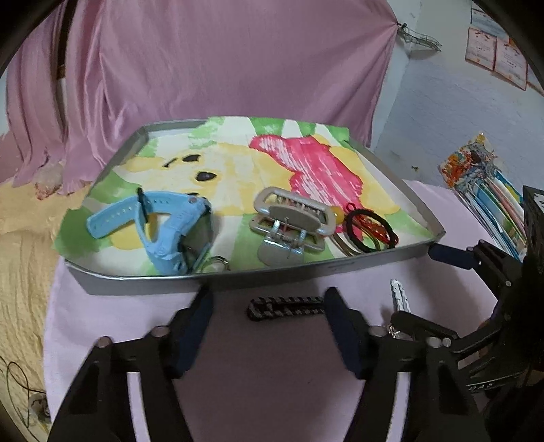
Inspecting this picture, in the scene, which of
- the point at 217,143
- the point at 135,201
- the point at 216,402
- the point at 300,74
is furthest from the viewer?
the point at 300,74

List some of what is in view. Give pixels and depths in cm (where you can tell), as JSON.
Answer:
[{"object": "blue watch", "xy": [163, 224]}, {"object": "grey tray", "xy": [237, 280], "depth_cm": 11.9}, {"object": "black hair clip", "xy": [285, 307], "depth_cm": 13.0}, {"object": "yellow blanket", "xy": [20, 258]}, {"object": "black hair tie", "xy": [370, 231]}]

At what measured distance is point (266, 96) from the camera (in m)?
0.768

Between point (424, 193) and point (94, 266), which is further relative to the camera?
point (424, 193)

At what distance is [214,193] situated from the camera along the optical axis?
0.194 m

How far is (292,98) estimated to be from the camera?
80.4 cm

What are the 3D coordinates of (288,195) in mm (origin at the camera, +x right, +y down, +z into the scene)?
(16, -33, 163)

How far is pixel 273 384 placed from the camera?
99mm

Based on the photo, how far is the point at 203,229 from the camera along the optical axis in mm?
132

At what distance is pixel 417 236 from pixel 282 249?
0.560 feet

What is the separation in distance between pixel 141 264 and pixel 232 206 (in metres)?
0.094

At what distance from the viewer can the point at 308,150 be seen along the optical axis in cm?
28.9

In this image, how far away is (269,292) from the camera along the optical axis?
0.457 feet

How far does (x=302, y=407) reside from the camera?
0.090m

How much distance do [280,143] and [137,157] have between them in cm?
19.9

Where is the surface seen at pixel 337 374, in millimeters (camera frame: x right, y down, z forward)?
(43, 87, 106)

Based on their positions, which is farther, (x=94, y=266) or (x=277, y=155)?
(x=277, y=155)

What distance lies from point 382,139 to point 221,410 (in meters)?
1.556
